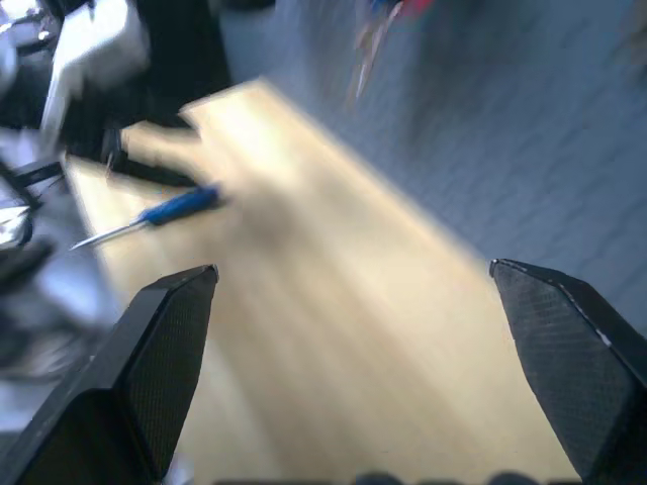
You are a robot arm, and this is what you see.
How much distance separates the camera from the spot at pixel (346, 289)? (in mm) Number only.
356
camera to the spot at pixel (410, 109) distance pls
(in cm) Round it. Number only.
37
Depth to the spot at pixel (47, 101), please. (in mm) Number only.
252
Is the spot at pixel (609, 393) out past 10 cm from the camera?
Nope.
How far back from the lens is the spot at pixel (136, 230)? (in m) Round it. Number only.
0.43
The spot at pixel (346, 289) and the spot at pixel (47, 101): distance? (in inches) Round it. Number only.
10
